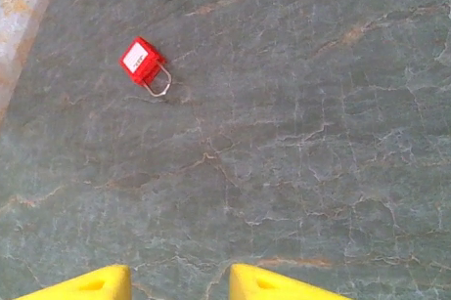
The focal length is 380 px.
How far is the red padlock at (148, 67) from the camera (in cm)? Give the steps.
Actual size ≈ 4.0 cm
Edge pixels: (136, 83), (160, 53)
Size in pixels = √((160 − 136)² + (83 − 53)²) = 38 px
Depth = focal length × actual size ÷ size in pixels = 380 × 4.0 ÷ 38 = 40.0 cm
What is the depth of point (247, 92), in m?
0.332
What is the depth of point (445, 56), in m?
0.240
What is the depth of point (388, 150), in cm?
24.5
